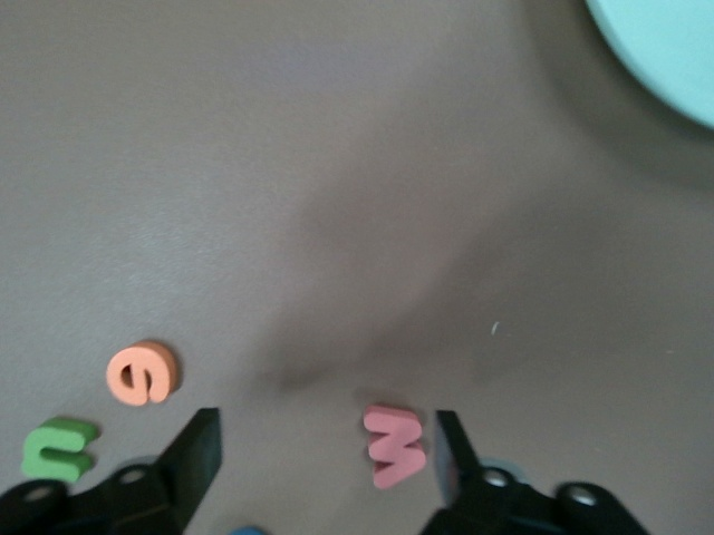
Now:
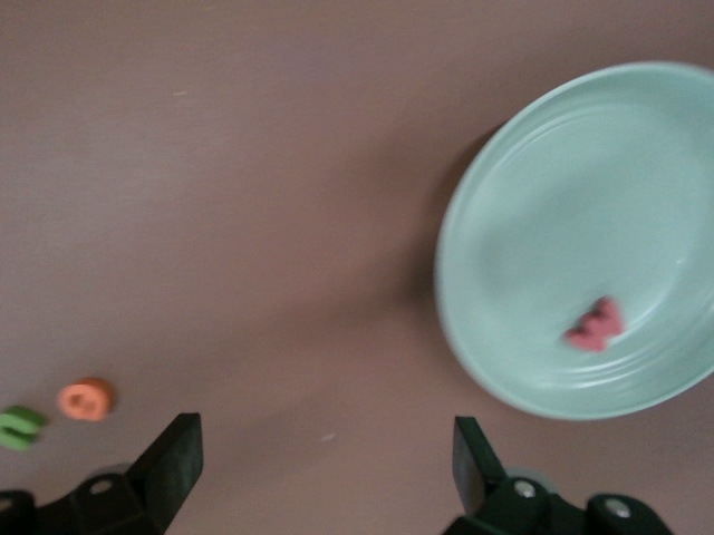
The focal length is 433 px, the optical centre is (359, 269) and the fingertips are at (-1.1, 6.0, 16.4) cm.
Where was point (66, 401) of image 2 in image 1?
[116, 378]
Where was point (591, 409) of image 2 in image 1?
out of view
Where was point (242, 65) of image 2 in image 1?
out of view
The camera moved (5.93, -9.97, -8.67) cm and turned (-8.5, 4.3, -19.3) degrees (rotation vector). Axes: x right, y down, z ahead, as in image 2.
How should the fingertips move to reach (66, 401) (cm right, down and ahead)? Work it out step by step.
In image 1: (116, 378)
Lens distortion: small
Corrected for the turn = (116, 378) rotated by (8.5, -4.3, 19.3) degrees = (62, 222)
Disparity in y = 222 - 401 = -179 px
Pixels from centre = 222 - 269 = -47 px
Depth = (focal length * move down - pixels from centre * move ahead) / disparity = (433 * (-9.97) - (-47) * (-8.67)) / (-179) = (-4317.01 - 407.49) / (-179) = -4724.5 / (-179) = 26.4 cm
Right of the camera ≈ -18.1 cm
Down from the camera ≈ 8.2 cm
Offset = (right, down, depth) - fingertips = (-18.1, 8.2, 26.4) - (-1.1, 6.0, 16.4) = (-17.0, 2.2, 10.0) cm
Between the fingers? no
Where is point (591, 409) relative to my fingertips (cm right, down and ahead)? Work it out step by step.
In image 1: out of view, so can't triangulate
Depth by eye ≈ 26.5 cm
Right of the camera ≈ 14.4 cm
Down from the camera ≈ 8.7 cm
Offset = (right, down, depth) - fingertips = (14.4, 8.7, 26.5) - (-1.1, 6.0, 16.4) = (15.5, 2.7, 10.1) cm
Between the fingers? no
